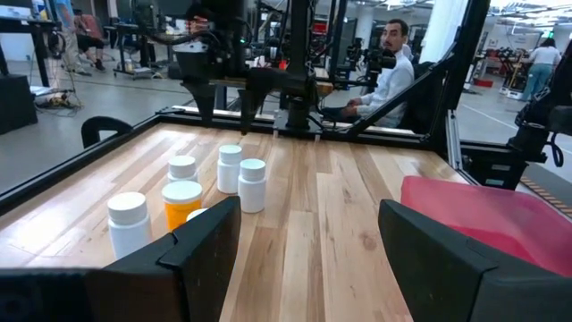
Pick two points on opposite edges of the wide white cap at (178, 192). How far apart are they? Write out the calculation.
Physical size: about 4.4 cm
Opposite edges: (162, 192), (201, 192)
Size in pixels = 201 - 162 = 39 px
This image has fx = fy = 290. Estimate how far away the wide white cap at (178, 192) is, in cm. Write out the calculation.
Depth = focal length * physical size / size in pixels = 290 * 4.4 / 39 = 32.7 cm
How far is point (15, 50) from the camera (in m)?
3.690
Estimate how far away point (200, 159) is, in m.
0.578
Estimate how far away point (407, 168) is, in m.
0.628
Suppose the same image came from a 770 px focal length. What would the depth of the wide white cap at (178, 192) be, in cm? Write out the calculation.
Depth = focal length * physical size / size in pixels = 770 * 4.4 / 39 = 86.9 cm
